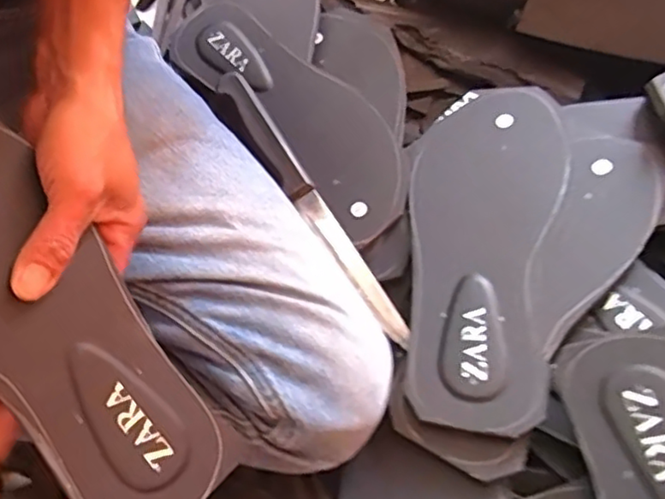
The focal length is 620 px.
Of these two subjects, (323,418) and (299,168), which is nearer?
(323,418)

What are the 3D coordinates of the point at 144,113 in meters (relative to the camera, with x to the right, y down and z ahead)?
(-0.124, -0.089, 0.385)

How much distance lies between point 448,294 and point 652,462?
138 mm

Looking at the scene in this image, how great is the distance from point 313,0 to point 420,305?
0.927 feet

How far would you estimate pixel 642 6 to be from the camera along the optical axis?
0.50m

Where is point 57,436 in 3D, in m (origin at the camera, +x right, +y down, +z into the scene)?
(-0.132, 0.088, 0.291)

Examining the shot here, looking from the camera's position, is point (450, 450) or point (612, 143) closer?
point (450, 450)

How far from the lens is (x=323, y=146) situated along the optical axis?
48.5 centimetres

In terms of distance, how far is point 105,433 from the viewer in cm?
30.3

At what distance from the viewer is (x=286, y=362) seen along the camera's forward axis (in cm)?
35.3

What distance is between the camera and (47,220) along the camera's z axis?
284mm

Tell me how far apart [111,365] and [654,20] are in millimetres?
479

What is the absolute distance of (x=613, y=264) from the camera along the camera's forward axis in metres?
0.43

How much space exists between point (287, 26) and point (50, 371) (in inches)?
14.14

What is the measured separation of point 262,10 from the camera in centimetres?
52.8

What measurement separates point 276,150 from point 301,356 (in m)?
0.18

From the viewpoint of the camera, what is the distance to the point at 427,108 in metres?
0.55

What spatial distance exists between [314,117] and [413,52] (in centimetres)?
13.5

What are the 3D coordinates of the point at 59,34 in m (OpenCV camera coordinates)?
(-0.148, -0.117, 0.310)

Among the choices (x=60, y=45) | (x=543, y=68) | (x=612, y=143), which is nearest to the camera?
(x=60, y=45)

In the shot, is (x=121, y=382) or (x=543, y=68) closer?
(x=121, y=382)

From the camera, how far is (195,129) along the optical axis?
0.40m

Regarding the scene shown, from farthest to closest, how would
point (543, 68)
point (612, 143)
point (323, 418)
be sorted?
point (543, 68) → point (612, 143) → point (323, 418)
